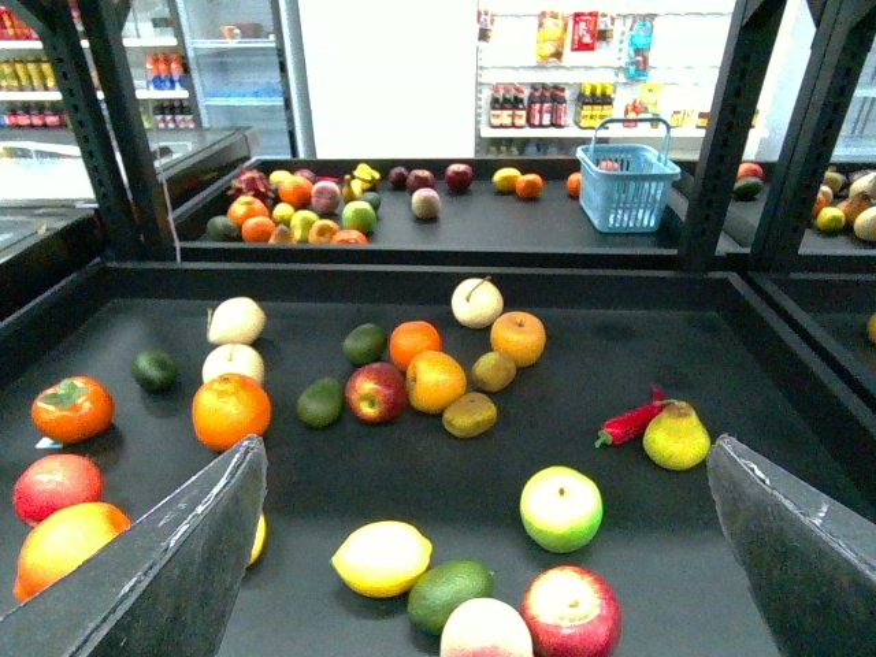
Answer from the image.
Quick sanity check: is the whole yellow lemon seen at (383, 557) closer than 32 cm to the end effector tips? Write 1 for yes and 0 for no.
0
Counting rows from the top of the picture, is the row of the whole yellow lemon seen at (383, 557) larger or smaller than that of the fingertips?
larger
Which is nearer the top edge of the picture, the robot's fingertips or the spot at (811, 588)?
the robot's fingertips
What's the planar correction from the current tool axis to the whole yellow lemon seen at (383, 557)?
left 5.8 cm / down 35.9 cm
